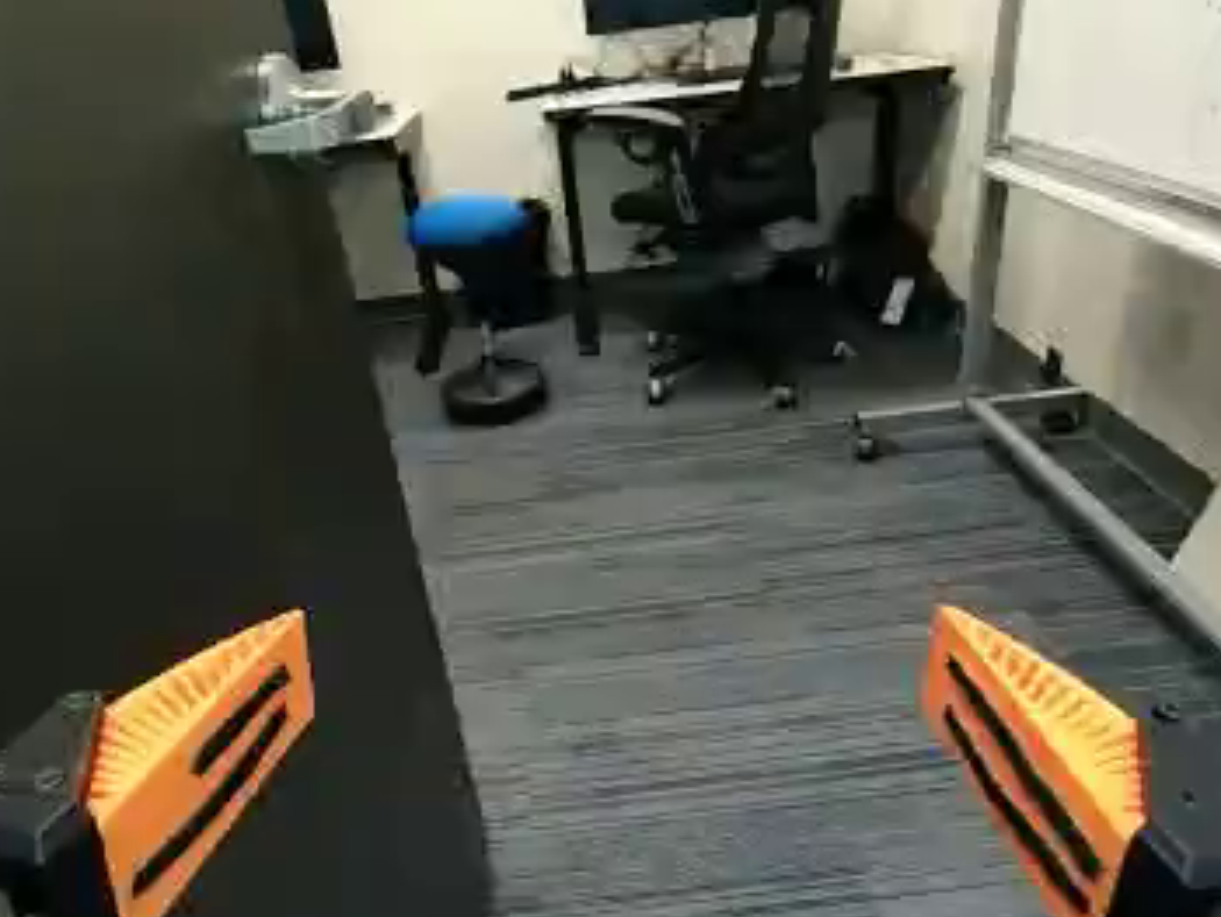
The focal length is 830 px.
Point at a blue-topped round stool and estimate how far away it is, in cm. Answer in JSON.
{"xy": [490, 238], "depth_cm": 216.8}
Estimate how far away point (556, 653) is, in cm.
153.9
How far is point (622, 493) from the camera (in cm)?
200.6
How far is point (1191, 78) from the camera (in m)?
1.16
